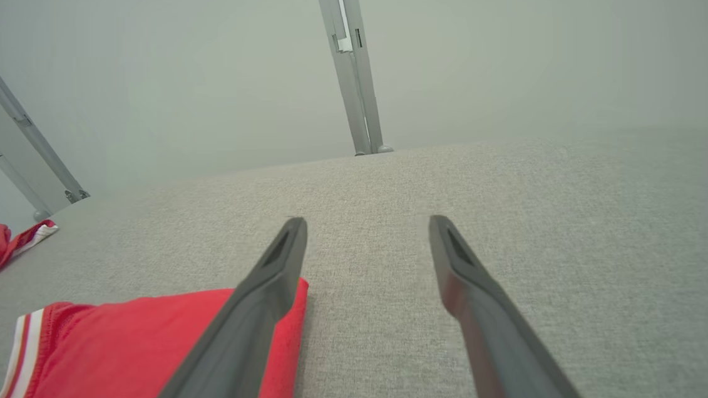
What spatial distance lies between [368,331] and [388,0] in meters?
0.613

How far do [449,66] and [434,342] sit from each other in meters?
0.596

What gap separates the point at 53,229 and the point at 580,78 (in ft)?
3.158

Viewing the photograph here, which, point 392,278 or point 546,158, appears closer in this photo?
point 392,278

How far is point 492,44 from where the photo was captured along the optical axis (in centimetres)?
60.0

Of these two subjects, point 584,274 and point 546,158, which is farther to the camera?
point 546,158

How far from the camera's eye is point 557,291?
7.77 inches

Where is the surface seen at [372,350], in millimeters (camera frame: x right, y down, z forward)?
(11, 95, 191)

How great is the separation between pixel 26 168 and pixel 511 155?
1.300m

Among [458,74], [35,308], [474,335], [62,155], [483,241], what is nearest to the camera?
[474,335]

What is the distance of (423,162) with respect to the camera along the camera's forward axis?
1.264 ft

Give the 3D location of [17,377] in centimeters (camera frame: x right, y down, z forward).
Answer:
(-23.9, 12.7, 20.4)

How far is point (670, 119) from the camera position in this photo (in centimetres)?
61.0

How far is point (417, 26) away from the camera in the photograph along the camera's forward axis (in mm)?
606

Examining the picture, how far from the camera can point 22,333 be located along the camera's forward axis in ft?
0.722

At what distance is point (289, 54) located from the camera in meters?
0.671

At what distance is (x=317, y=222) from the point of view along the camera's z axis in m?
0.311

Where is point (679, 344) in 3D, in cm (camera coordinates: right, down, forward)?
(17.8, 8.0, 15.7)

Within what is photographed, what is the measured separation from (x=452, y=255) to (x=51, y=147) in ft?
4.336

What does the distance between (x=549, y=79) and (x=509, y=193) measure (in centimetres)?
47.1

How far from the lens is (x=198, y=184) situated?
48.1 cm

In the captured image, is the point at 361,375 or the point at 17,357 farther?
the point at 17,357

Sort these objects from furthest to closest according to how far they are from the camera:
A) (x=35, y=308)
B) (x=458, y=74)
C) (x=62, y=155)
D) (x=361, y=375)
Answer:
(x=62, y=155) > (x=458, y=74) > (x=35, y=308) > (x=361, y=375)
